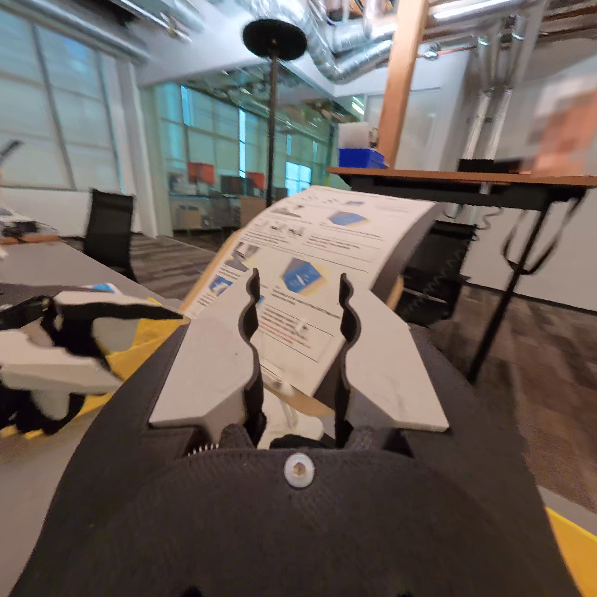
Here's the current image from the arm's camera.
Query: Compute the depth of the point at (101, 347) in camera coordinates. Use m.
Result: Approximately 0.25 meters
Query: please estimate depth for the point at (62, 233)
Use m.
Result: Approximately 4.04 meters
Query: How far into the scene is the point at (0, 14), counting from the camera, in m?
Result: Approximately 3.05 meters
Query: Let me know the depth of the point at (166, 179). Use m.
Result: Approximately 4.70 meters
Query: Please estimate how far the point at (166, 179) lies from the point at (357, 30). Use m.
Result: Approximately 3.78 meters
Query: how far is the point at (62, 233) from the point at (177, 242) in real life
Use m.
Result: Approximately 1.66 meters
Query: depth from camera for the point at (177, 242)
Use m.
Result: Approximately 4.68 meters
